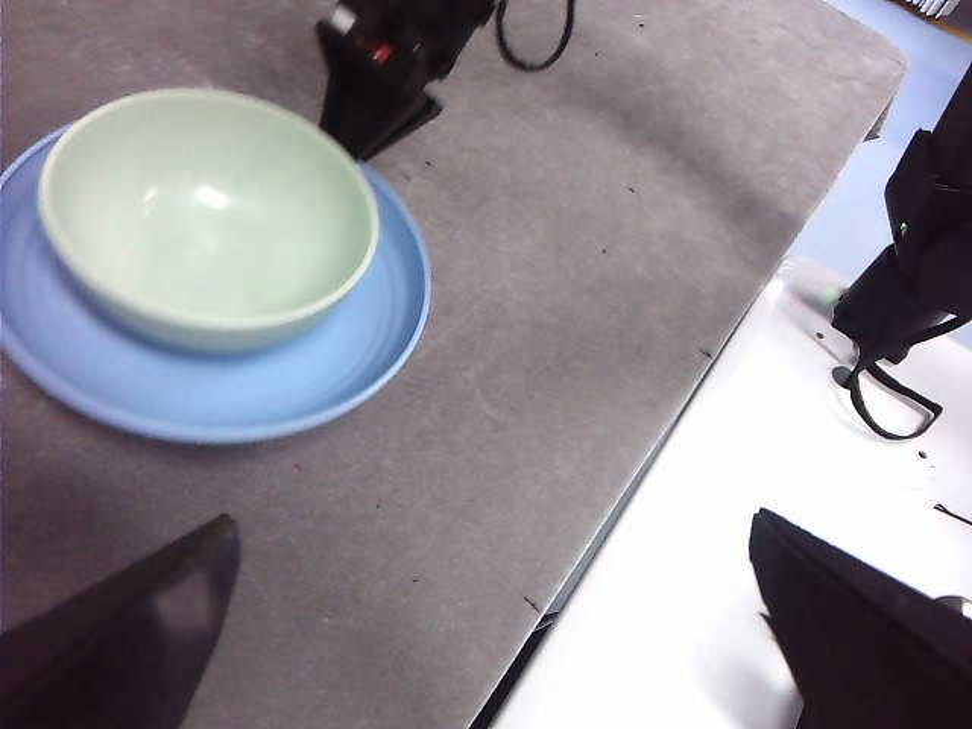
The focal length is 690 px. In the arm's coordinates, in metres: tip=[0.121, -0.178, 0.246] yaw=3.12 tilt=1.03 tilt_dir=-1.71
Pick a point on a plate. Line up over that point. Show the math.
Plate: at (228, 398)
Spot straight below the gripper: below the image
Error right in the image ≈ -0.104 m
Error up in the image ≈ 0.151 m
Image right, in the arm's axes = (cos(yaw), sin(yaw)) = (cos(3.12), sin(3.12)) = (-1.000, 0.022)
Image up, in the arm's axes = (-sin(yaw), cos(yaw)) = (-0.022, -1.000)
Move = error right × image right + error up × image up = -0.104 × (-1.000, 0.022) + 0.151 × (-0.022, -1.000) = (0.101, -0.153) m
Target = tip + move = (0.121, -0.178) + (0.101, -0.153) = (0.222, -0.331) m
Length of the move = √(0.101² + (-0.153)²) = 0.183 m
Lined up before moving (within 0.02 m)? 0.183 ≥ 0.02, so no
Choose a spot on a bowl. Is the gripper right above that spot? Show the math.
Bowl: at (204, 204)
Spot straight below the gripper: below the image
Error right in the image ≈ -0.131 m
Error up in the image ≈ 0.242 m
Image right, in the arm's axes = (cos(yaw), sin(yaw)) = (cos(3.12), sin(3.12)) = (-1.000, 0.022)
Image up, in the arm's axes = (-sin(yaw), cos(yaw)) = (-0.022, -1.000)
Move = error right × image right + error up × image up = -0.131 × (-1.000, 0.022) + 0.242 × (-0.022, -1.000) = (0.126, -0.245) m
Target = tip + move = (0.121, -0.178) + (0.126, -0.245) = (0.247, -0.423) m
Length of the move = √(0.126² + (-0.245)²) = 0.276 m
Lined up (within 0.02 m)? 0.276 ≥ 0.02, so no
